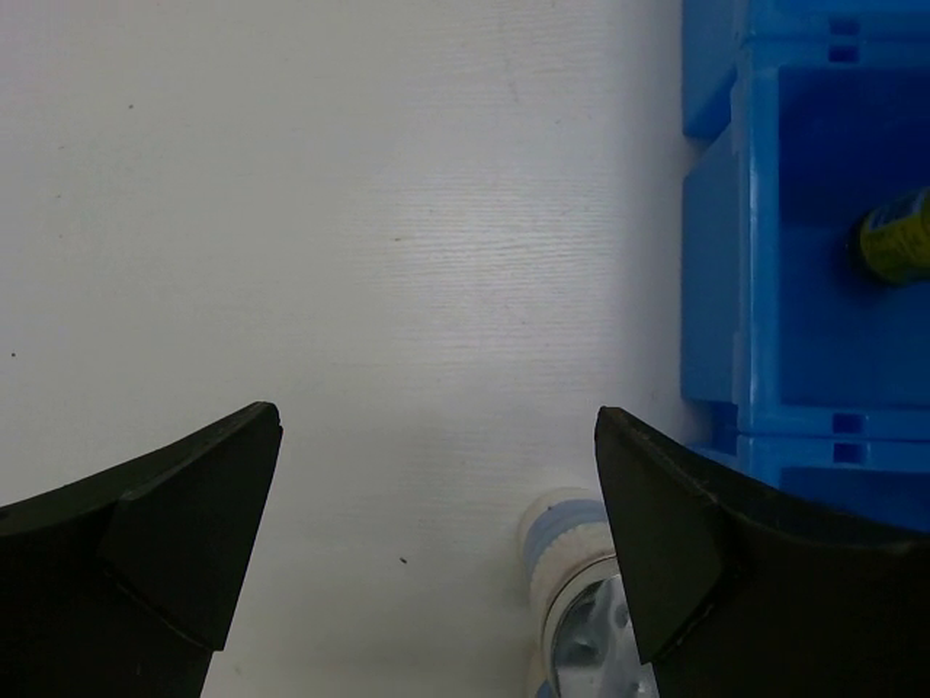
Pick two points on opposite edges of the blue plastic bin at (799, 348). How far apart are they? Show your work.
True size ≈ 14.7 cm
Edges: (805, 45), (805, 434)
Size in the image = 434 − 45 = 389 px
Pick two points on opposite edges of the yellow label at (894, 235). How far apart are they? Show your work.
True size ≈ 4.1 cm
Edges: (894, 202), (894, 282)
Size in the image = 282 − 202 = 80 px
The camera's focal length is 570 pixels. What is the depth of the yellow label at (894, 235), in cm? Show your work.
Distance = focal length × true size ÷ size in the image = 570 × 4.1 ÷ 80 = 29.2 cm
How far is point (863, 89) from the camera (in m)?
0.228
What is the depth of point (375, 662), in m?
0.316
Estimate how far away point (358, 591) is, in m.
0.320
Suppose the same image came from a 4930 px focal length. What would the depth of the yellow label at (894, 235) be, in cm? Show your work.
Distance = focal length × true size ÷ size in the image = 4930 × 4.1 ÷ 80 = 252.7 cm
